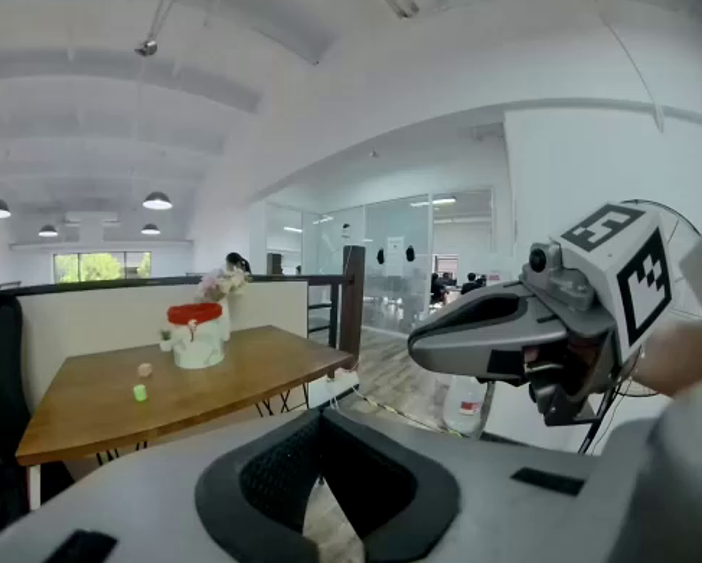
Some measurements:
- How far back from the spot at pixel (388, 172) is the spot at pixel (342, 240) along the optical axis? Reply in plain English.
- The additional distance from the camera to the spot at pixel (342, 240), beyond the spot at pixel (388, 172), is 0.71 m.
- More than 1 m between the camera and the spot at pixel (131, 374)? Yes or no?
- No.
- what is distance of the spot at pixel (343, 101) to the camera
Reply in plain English.
- Relative to the camera, the spot at pixel (343, 101) sits at a depth of 1.88 m.
- What's the camera's distance to the spot at pixel (255, 127)? Reply in plain English.
- The spot at pixel (255, 127) lies at roughly 2.91 m from the camera.
- For this image, determine the depth of the spot at pixel (154, 136). Reply in plain English.
- In this image, the depth of the spot at pixel (154, 136) is roughly 2.57 m.
